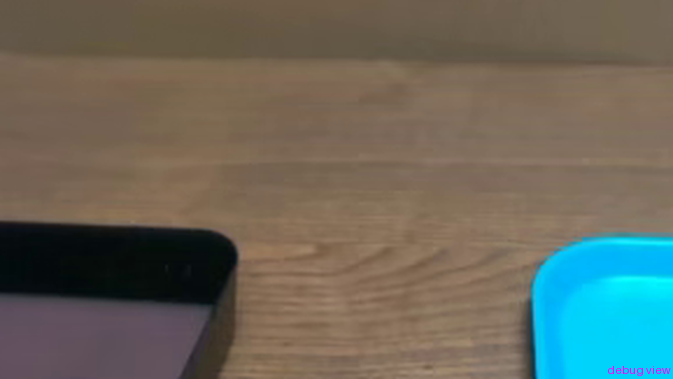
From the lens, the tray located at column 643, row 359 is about 0.32 metres away.
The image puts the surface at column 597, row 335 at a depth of 0.33 metres.
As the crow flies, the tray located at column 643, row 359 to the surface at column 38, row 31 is 0.58 metres.
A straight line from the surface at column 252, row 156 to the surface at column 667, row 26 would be 0.34 metres long.
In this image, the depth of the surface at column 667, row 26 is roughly 0.57 metres.
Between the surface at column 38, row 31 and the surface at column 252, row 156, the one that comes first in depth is the surface at column 252, row 156.
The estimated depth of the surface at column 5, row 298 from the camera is 0.39 metres.
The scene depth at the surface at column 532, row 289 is 0.34 metres.
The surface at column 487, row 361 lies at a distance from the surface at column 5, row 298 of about 0.23 metres.
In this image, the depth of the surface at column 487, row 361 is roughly 0.33 metres.
